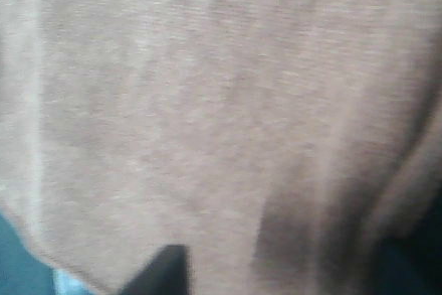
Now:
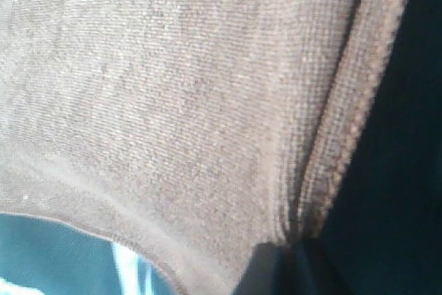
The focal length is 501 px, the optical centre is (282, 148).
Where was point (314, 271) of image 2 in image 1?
on the gripper
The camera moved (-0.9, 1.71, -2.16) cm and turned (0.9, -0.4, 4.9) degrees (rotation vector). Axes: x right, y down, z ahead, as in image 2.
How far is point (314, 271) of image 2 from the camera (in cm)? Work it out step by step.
Match in image 1: it moves with the camera, so can't triangulate
Depth ≈ 9.9 cm
